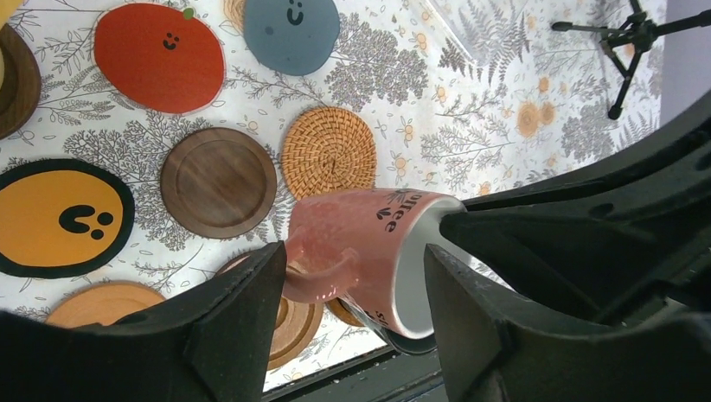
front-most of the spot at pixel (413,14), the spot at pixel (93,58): The spot at pixel (93,58).
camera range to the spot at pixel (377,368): 40 cm.
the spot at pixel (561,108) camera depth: 52 cm.
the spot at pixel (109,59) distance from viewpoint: 26 cm.
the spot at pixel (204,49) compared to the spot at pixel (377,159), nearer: The spot at pixel (204,49).
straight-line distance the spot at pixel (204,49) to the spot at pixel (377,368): 35 cm.
